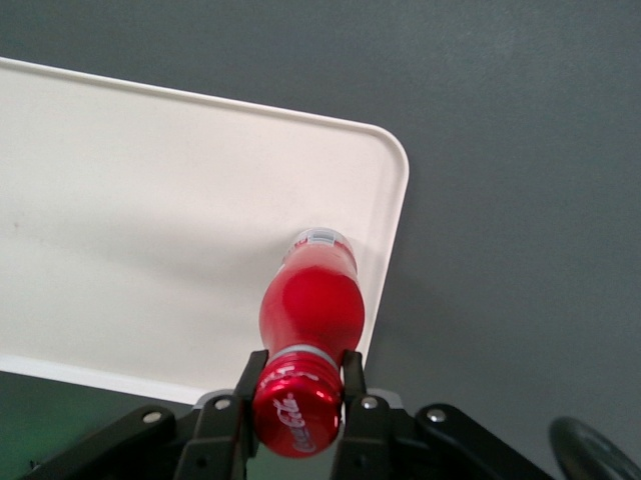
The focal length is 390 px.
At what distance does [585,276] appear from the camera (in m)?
0.311

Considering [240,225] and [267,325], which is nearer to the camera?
[267,325]

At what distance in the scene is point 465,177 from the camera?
0.293 m

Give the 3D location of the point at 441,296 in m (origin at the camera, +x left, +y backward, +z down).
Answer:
(-0.095, -0.317, 0.046)

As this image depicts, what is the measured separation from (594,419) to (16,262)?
51.5cm

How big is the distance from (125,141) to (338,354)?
9.40 inches

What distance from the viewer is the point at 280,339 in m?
0.154

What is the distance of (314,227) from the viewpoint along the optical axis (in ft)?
0.987

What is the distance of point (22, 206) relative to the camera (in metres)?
0.302

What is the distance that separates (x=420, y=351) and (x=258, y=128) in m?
0.225

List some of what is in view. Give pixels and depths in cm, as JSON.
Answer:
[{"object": "tray", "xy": [151, 219], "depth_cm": 30.2}, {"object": "bottle", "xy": [311, 305], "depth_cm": 16.5}]

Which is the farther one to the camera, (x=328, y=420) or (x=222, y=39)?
(x=222, y=39)

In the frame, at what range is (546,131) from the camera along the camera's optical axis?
0.929 feet

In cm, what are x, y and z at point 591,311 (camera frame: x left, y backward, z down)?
(-22.2, -31.9, 5.9)

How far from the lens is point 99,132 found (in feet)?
0.943

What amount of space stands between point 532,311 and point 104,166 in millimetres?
362

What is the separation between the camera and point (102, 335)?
1.080ft

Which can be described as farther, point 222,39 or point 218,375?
point 218,375
